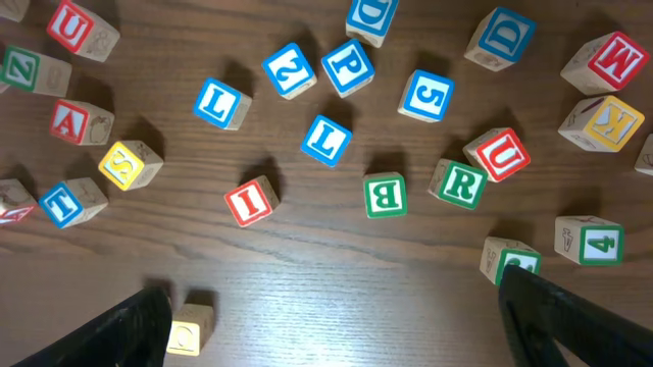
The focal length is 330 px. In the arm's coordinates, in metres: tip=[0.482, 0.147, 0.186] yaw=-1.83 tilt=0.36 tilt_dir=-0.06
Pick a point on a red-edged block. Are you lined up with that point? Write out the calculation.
Red-edged block: at (495, 152)
Where the gripper would land: (341, 206)
Offset right in the picture ≈ 0.112 m
Offset up in the picture ≈ 0.046 m
Picture right, in the arm's axes = (cos(yaw), sin(yaw)) = (cos(-1.83), sin(-1.83)) = (-0.256, -0.967)
Picture up, in the arm's axes = (-sin(yaw), cos(yaw)) = (0.967, -0.256)
Move = offset right × picture right + offset up × picture up = 0.112 × (-0.256, -0.967) + 0.046 × (0.967, -0.256) = (0.016, -0.120) m
Goal = tip + move = (0.482, 0.147) + (0.016, -0.120) = (0.498, 0.027) m
Distance to move = √(0.016² + (-0.120)²) = 0.121 m
Lined up (within 0.02 m)? 0.121 ≥ 0.02, so no
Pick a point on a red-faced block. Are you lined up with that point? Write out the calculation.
Red-faced block: at (252, 200)
Where the gripper would land: (341, 206)
Offset right in the picture ≈ -0.069 m
Offset up in the picture ≈ 0.009 m
Picture right, in the arm's axes = (cos(yaw), sin(yaw)) = (cos(-1.83), sin(-1.83)) = (-0.256, -0.967)
Picture up, in the arm's axes = (-sin(yaw), cos(yaw)) = (0.967, -0.256)
Move = offset right × picture right + offset up × picture up = -0.069 × (-0.256, -0.967) + 0.009 × (0.967, -0.256) = (0.026, 0.064) m
Goal = tip + move = (0.482, 0.147) + (0.026, 0.064) = (0.508, 0.211) m
Distance to move = √(0.026² + 0.064²) = 0.069 m
Lined up (within 0.02 m)? 0.069 ≥ 0.02, so no
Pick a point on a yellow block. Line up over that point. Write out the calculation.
Yellow block: at (615, 122)
Where the gripper would land: (341, 206)
Offset right in the picture ≈ 0.193 m
Offset up in the picture ≈ 0.068 m
Picture right, in the arm's axes = (cos(yaw), sin(yaw)) = (cos(-1.83), sin(-1.83)) = (-0.256, -0.967)
Picture up, in the arm's axes = (-sin(yaw), cos(yaw)) = (0.967, -0.256)
Move = offset right × picture right + offset up × picture up = 0.193 × (-0.256, -0.967) + 0.068 × (0.967, -0.256) = (0.016, -0.204) m
Goal = tip + move = (0.482, 0.147) + (0.016, -0.204) = (0.498, -0.057) m
Distance to move = √(0.016² + (-0.204)²) = 0.205 m
Lined up before the move (within 0.02 m)? 0.205 ≥ 0.02, so no
